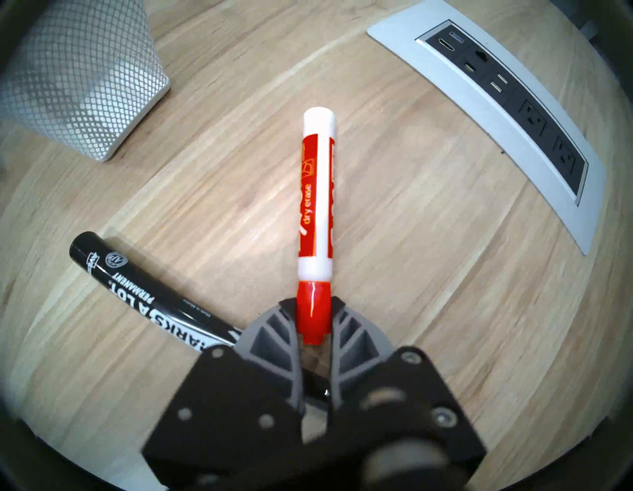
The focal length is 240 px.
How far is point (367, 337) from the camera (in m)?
0.083
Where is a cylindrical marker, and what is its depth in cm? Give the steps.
Position in the image: (316, 205)
Opposite edges: (313, 345), (318, 107)
Span in the image = √((318 − 313)² + (345 − 107)²) = 238 px
Real span ≈ 11.7 cm
Distance = focal length × real span ÷ span in the image = 240 × 11.7 ÷ 238 = 11.8 cm
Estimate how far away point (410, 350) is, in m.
0.076
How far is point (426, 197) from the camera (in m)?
0.139
